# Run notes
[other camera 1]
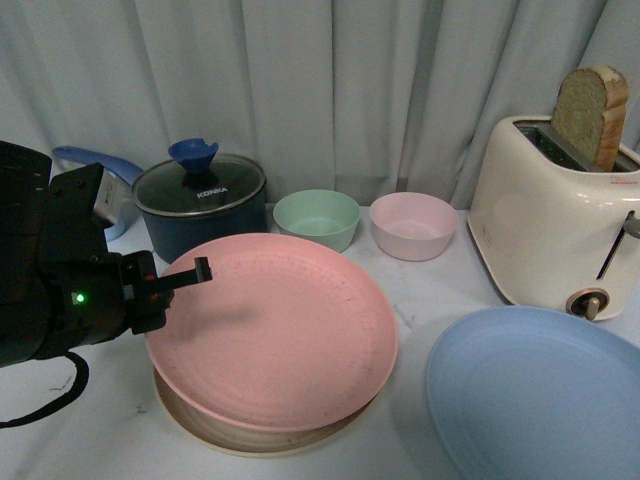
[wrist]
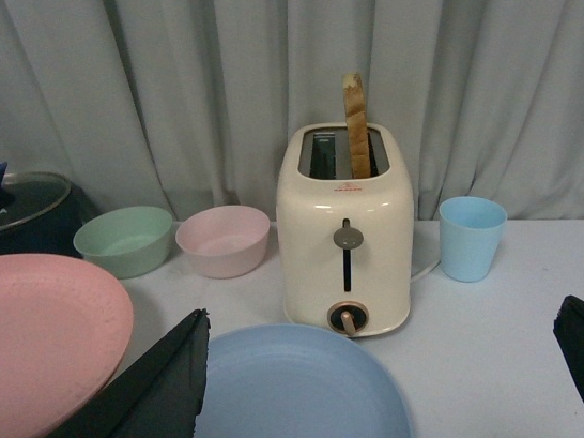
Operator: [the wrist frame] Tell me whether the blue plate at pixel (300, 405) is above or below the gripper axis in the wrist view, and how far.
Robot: 9.9 inches down
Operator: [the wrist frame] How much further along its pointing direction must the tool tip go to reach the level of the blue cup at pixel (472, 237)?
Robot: ~12.4 inches
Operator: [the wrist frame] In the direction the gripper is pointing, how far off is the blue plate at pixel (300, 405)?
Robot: ~6.2 inches
